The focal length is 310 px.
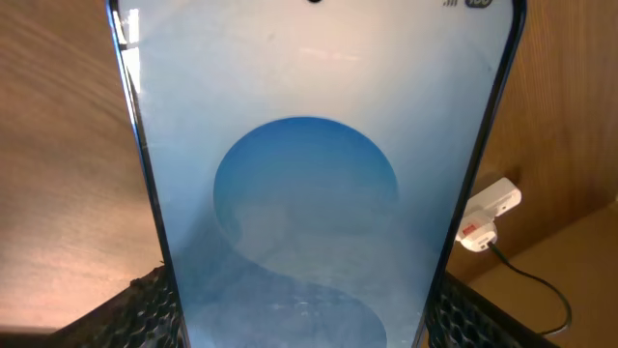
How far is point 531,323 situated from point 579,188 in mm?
308

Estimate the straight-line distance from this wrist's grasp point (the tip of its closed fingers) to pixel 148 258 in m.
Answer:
0.294

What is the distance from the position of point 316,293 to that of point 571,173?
1.972 feet

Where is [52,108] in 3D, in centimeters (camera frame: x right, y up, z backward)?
(-16.3, 4.2, -19.6)

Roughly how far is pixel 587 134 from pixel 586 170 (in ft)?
0.414

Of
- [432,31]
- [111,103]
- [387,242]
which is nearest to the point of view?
[432,31]

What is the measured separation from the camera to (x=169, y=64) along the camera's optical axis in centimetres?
6.2

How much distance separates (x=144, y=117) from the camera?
0.066 m

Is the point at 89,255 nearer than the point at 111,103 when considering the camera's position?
No

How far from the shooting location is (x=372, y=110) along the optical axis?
65 millimetres

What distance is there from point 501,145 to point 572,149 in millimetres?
157

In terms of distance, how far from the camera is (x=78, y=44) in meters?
0.177

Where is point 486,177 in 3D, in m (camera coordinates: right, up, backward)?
(0.243, -0.003, -0.430)

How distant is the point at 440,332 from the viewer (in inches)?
3.18

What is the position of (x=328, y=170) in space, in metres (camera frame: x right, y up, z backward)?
(0.004, 0.001, -0.071)

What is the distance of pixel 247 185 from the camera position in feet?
0.240

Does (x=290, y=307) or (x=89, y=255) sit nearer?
(x=290, y=307)

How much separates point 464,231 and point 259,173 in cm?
43.2

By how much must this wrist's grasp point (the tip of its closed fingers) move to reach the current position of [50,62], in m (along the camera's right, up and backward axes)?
(-0.148, 0.098, -0.084)

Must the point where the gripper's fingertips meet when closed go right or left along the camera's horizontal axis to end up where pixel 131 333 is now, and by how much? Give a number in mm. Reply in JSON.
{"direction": "left", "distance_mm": 38}

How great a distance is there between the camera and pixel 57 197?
243 mm

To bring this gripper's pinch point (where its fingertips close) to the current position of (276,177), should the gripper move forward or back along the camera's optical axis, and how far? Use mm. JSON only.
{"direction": "back", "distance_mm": 23}

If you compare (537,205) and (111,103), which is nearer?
(111,103)

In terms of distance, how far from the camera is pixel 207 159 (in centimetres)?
7.1

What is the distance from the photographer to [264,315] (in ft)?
0.297

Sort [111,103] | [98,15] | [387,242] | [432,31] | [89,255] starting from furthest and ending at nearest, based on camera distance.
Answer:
[89,255]
[111,103]
[98,15]
[387,242]
[432,31]

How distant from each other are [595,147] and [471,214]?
0.737 ft
